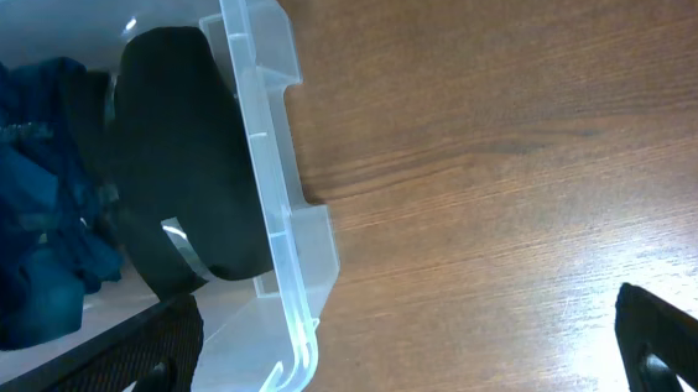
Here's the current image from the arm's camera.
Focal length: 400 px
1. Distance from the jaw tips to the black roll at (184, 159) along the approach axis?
roughly 17.3 cm
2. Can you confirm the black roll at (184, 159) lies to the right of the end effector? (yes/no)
no
